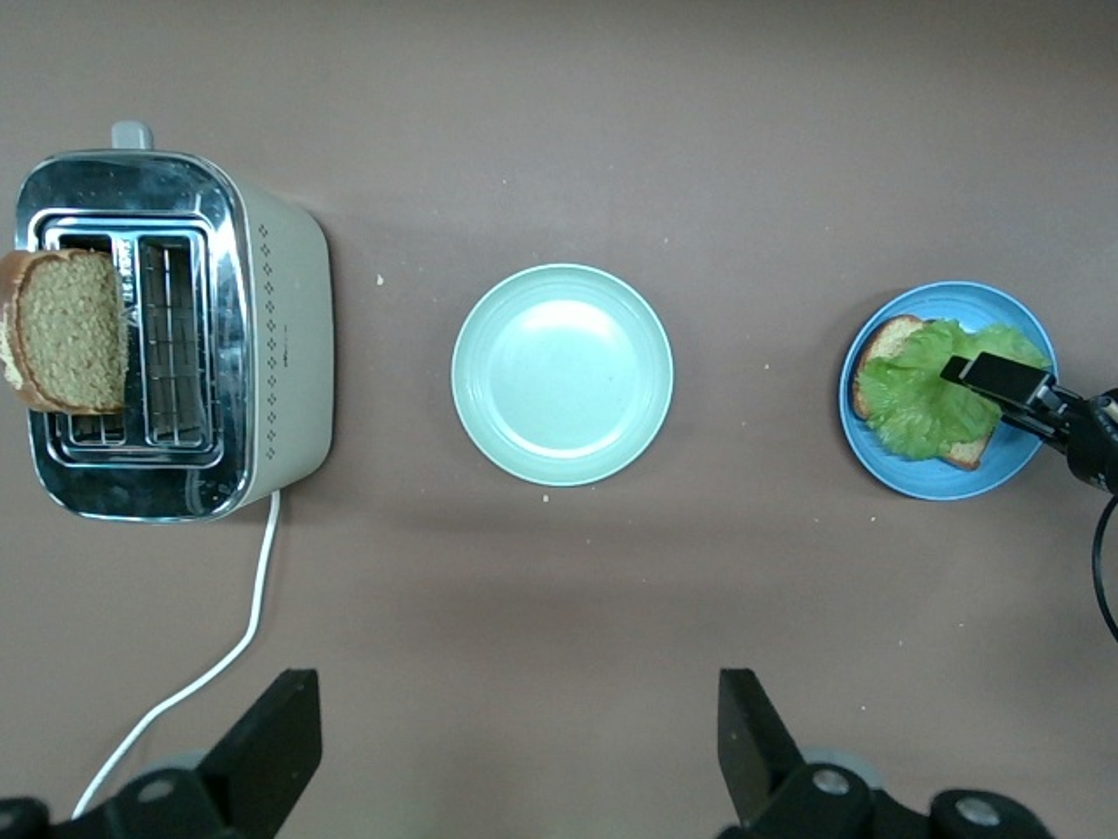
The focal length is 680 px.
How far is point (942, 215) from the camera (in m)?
0.612
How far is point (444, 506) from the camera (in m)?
0.646
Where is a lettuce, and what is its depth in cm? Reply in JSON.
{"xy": [921, 415], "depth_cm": 59.8}
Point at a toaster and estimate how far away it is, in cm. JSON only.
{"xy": [222, 266], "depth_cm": 44.4}
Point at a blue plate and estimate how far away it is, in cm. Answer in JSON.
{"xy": [972, 305], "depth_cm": 61.1}
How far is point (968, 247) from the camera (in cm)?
61.5
